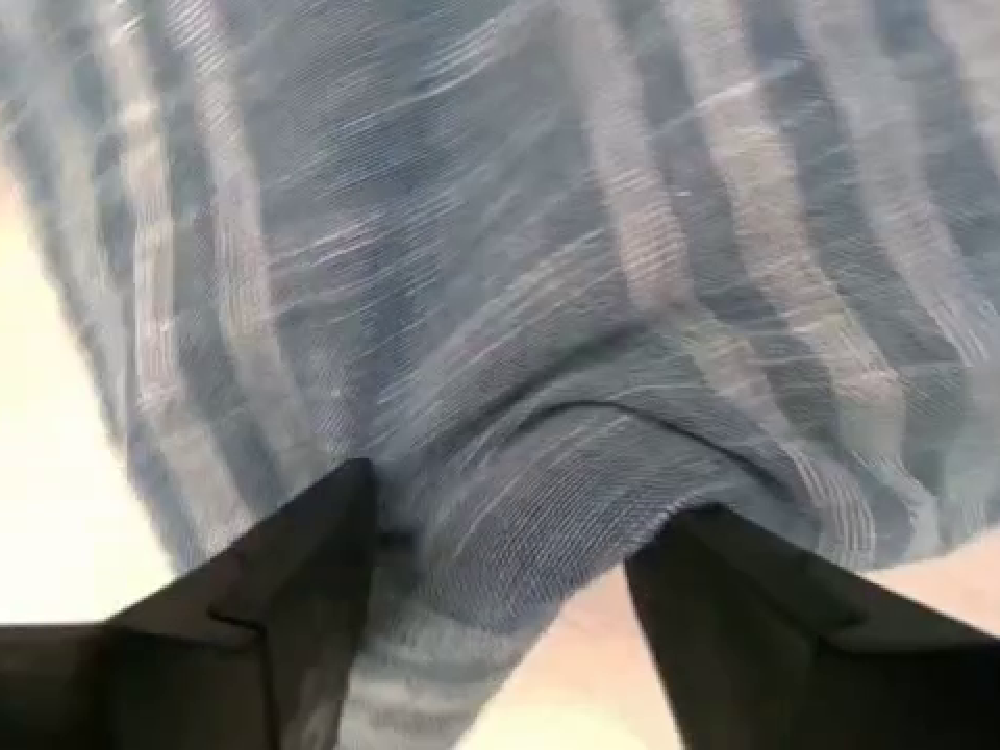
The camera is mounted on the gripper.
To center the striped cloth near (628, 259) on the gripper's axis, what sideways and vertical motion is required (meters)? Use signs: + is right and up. 0.017, 0.038
